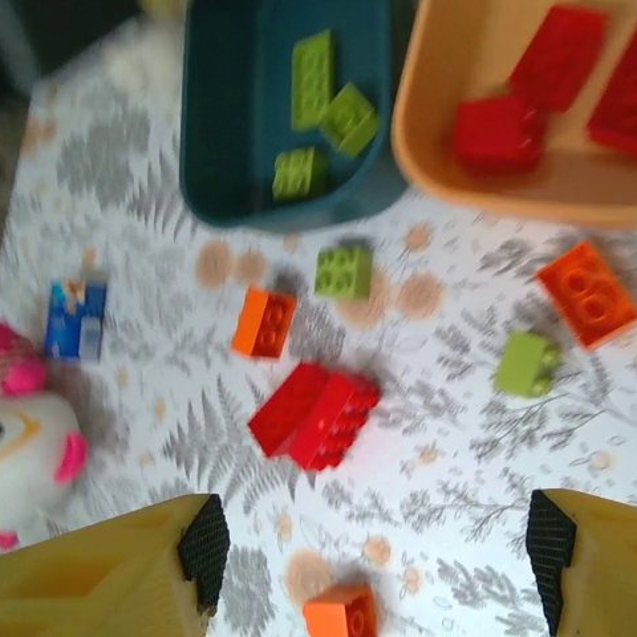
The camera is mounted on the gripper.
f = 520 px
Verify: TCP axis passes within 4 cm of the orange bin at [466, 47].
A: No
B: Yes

A

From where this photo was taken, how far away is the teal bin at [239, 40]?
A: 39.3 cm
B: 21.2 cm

A

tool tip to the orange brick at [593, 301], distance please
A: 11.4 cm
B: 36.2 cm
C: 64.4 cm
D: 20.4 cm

D

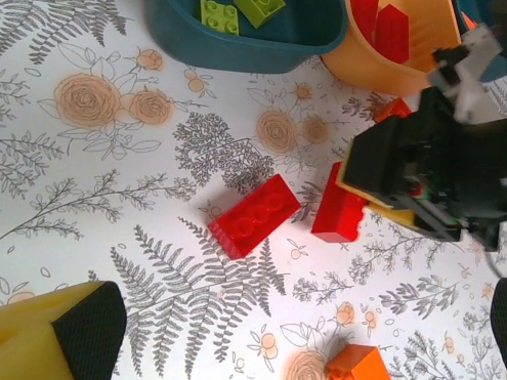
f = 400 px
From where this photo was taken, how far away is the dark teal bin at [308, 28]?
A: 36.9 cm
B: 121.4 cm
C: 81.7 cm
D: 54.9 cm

A

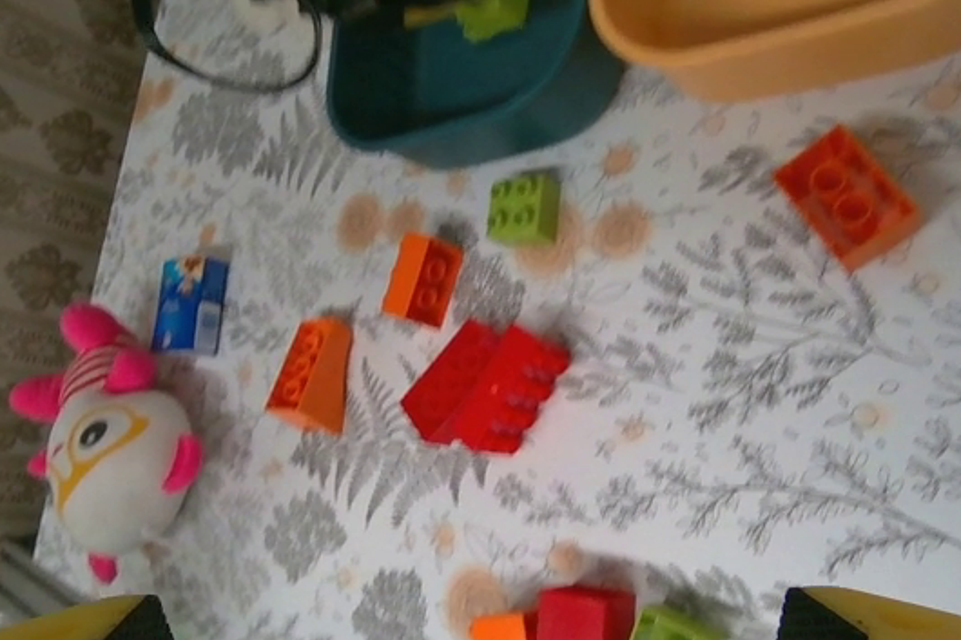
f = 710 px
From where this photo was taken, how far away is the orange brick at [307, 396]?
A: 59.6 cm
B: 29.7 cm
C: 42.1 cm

C

